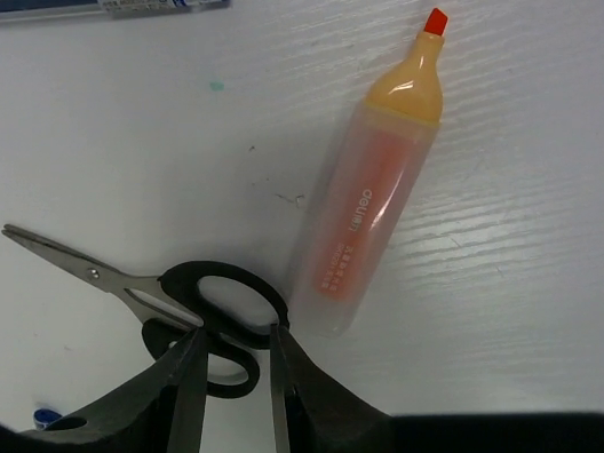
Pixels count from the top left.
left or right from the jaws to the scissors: left
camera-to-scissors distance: 17.4 centimetres
